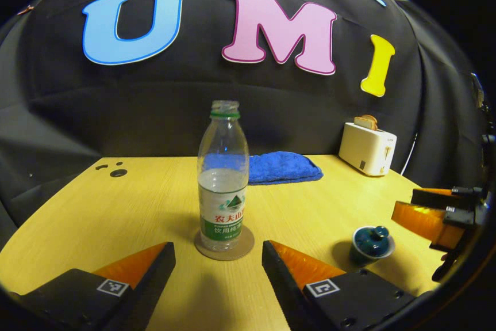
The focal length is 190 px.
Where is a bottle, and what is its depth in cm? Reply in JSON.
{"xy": [223, 177], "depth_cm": 18.9}
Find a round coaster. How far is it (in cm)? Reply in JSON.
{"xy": [226, 255], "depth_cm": 23.4}
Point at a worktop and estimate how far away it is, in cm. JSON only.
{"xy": [122, 209], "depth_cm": 32.9}
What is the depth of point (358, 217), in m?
0.30
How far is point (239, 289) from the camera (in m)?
0.18
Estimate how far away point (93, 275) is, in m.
0.07
